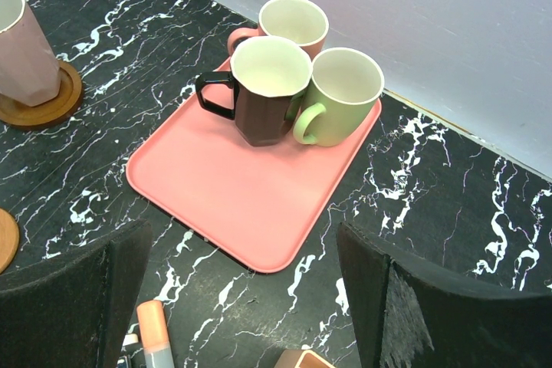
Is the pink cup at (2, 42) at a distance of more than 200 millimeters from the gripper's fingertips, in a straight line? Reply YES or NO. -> YES
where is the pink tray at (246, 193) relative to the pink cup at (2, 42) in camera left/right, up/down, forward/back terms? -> 231 millimeters to the right, 146 millimeters down, 79 millimeters forward
